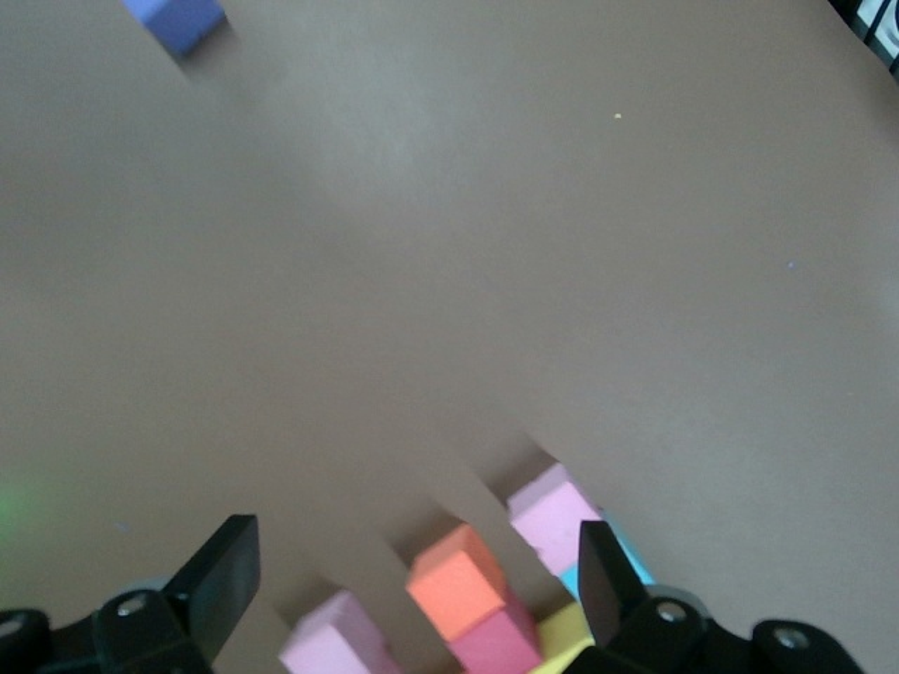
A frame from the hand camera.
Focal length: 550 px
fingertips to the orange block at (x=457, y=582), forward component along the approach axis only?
28.8 cm.
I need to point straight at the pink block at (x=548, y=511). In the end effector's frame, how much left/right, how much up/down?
8.9 cm right / 10.4 cm down.
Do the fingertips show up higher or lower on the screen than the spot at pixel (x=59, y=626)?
Higher.
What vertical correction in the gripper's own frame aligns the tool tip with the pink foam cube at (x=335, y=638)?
22.5 cm down.
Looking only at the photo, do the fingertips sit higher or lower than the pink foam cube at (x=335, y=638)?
Higher.
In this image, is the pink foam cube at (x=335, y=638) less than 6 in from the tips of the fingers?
No.
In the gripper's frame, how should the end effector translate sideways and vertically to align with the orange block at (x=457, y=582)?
1.3 cm right / 16.9 cm down.
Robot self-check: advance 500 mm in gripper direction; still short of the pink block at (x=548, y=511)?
No.
